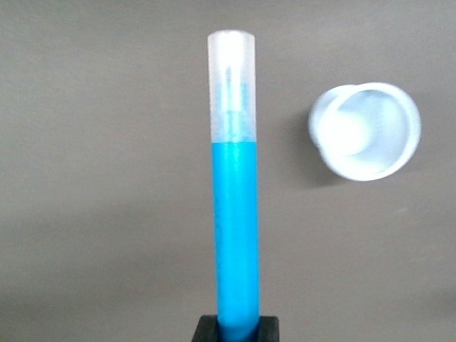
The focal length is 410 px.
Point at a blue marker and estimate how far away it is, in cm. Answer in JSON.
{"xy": [234, 201], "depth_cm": 13.6}
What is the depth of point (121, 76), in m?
0.447
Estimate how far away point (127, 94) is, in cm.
45.3
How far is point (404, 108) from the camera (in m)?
0.377
